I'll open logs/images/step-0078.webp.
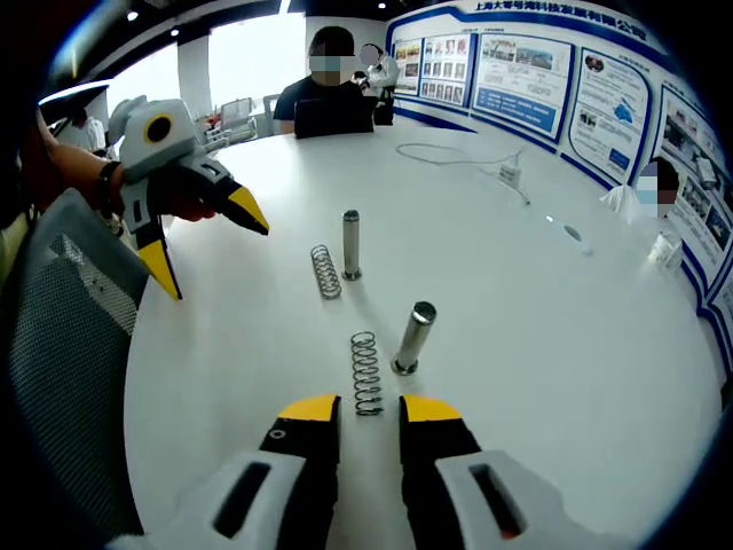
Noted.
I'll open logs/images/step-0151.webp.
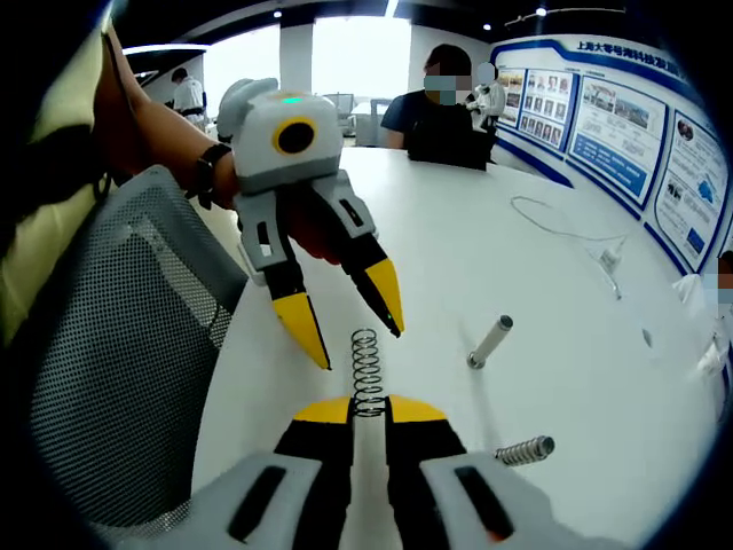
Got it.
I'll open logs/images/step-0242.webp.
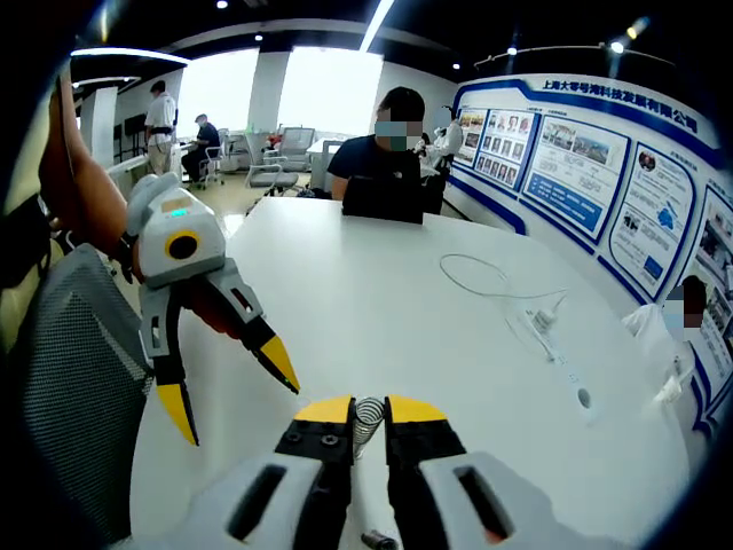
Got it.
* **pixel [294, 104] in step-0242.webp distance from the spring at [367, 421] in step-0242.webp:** 4680 millimetres
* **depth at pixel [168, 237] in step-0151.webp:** 161 millimetres
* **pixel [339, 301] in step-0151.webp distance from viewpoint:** 227 millimetres
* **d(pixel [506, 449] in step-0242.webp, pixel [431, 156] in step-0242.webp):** 2462 millimetres
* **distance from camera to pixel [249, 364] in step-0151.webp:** 174 millimetres
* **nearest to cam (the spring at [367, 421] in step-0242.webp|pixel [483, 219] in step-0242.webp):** the spring at [367, 421] in step-0242.webp
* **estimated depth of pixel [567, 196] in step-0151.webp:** 574 millimetres
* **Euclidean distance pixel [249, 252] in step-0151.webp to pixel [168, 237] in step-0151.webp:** 116 millimetres
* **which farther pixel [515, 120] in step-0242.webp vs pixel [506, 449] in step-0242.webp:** pixel [515, 120] in step-0242.webp
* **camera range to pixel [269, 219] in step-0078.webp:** 259 millimetres
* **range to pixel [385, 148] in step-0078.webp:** 483 millimetres
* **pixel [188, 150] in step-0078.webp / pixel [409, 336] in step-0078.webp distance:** 237 millimetres
